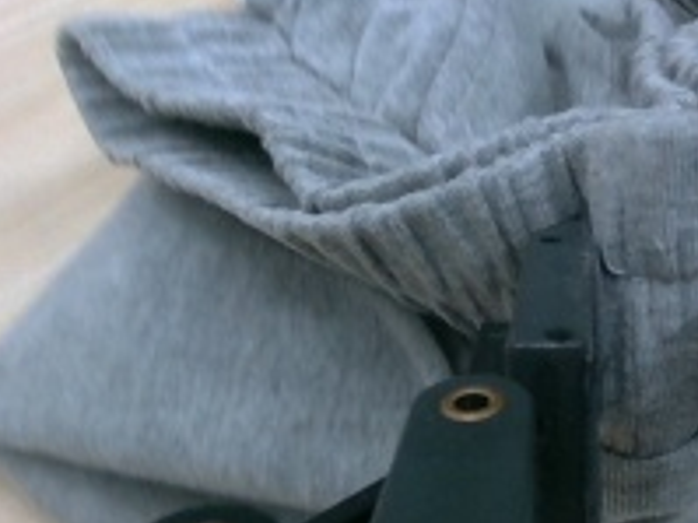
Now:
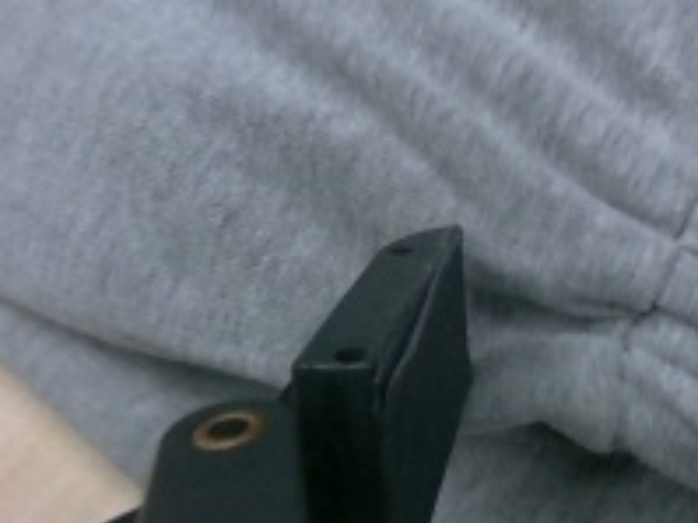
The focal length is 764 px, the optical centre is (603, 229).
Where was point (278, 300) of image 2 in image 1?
out of view
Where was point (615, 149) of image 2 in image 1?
moved
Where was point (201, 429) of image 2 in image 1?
on the gripper
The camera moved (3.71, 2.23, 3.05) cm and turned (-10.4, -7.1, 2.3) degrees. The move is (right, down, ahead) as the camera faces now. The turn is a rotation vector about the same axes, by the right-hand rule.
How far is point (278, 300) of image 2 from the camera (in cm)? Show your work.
Match in image 1: out of view, so can't triangulate
Depth by eye ≈ 10.1 cm
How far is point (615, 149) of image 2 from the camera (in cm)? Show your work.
Match in image 1: it moved, so can't triangulate
Depth by eye ≈ 11.6 cm
